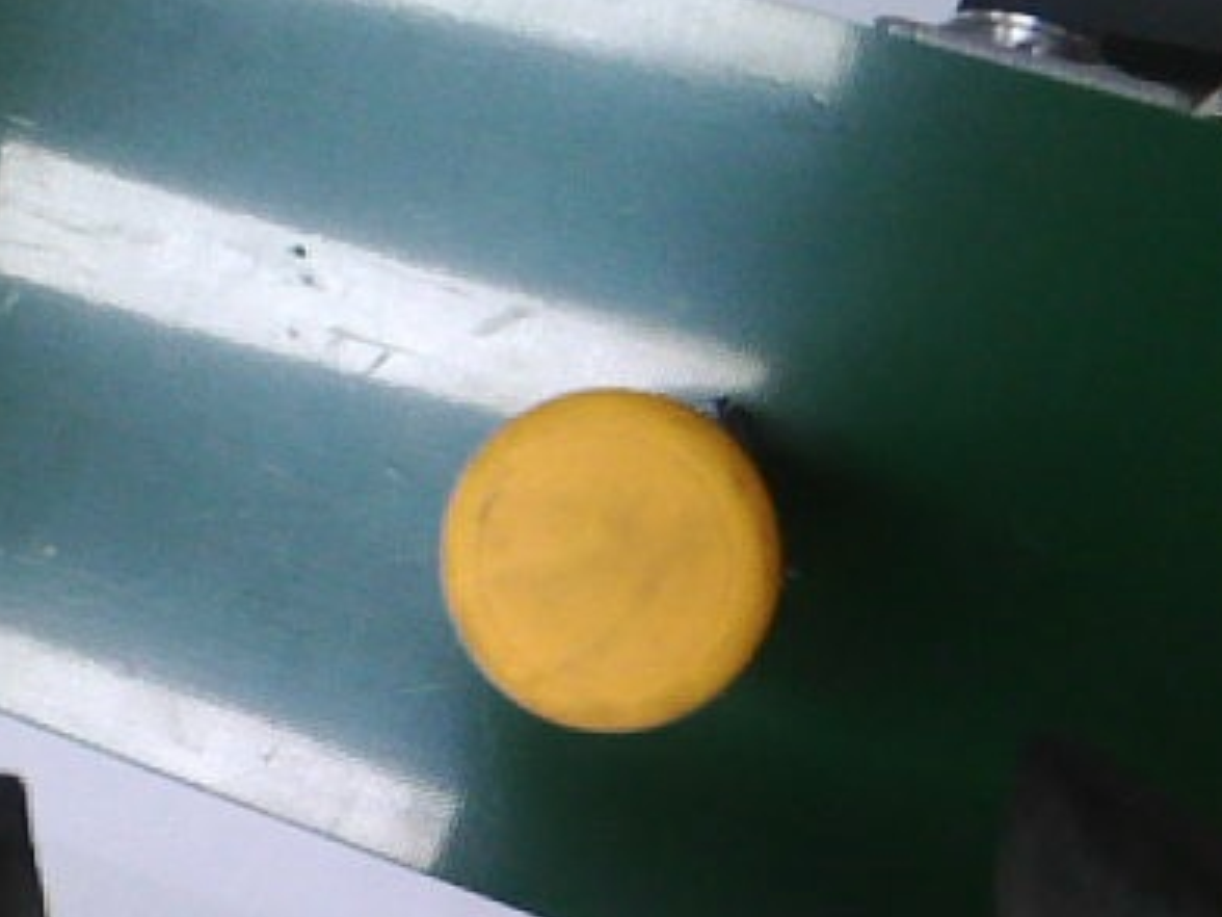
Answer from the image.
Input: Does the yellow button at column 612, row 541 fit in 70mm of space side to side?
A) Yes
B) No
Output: A) Yes
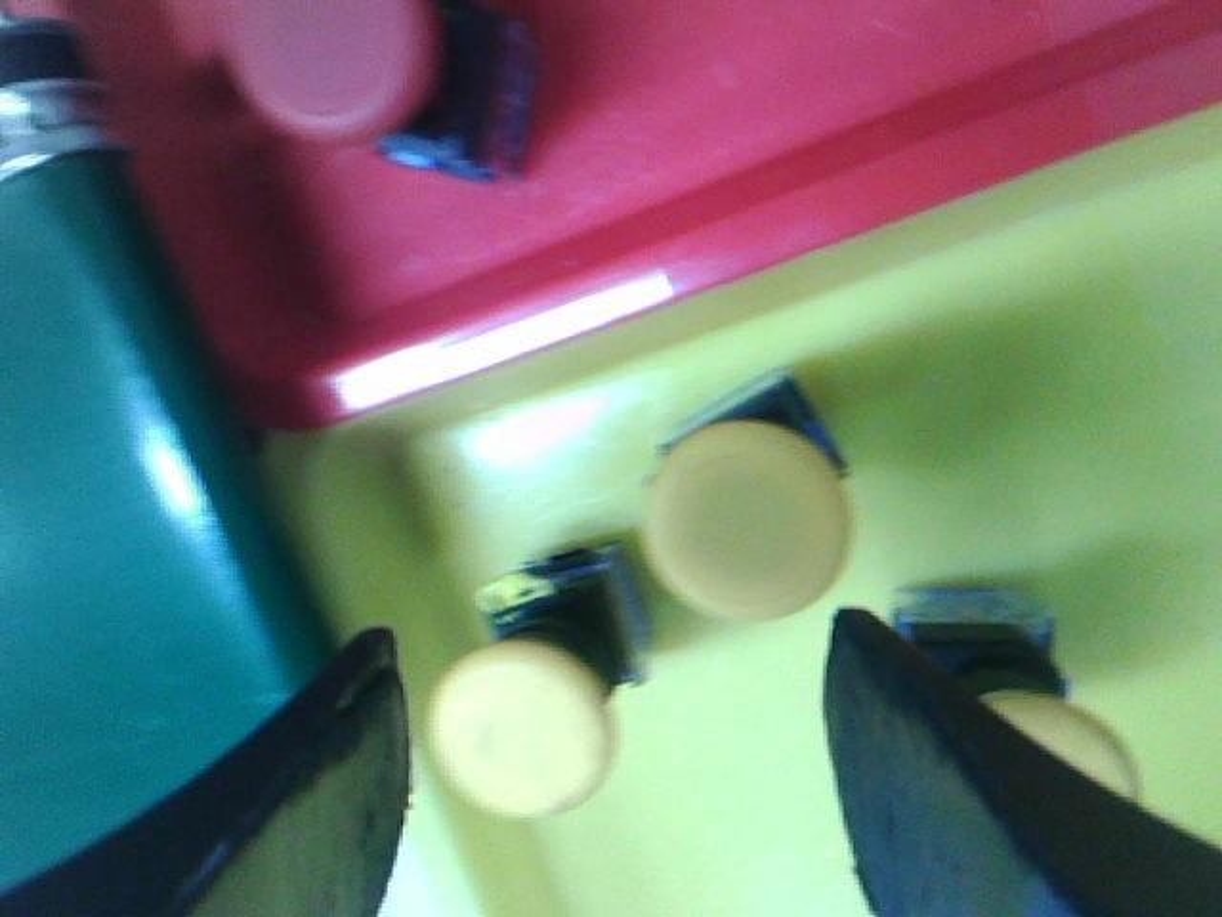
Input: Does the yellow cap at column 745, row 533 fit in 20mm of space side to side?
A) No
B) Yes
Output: A) No
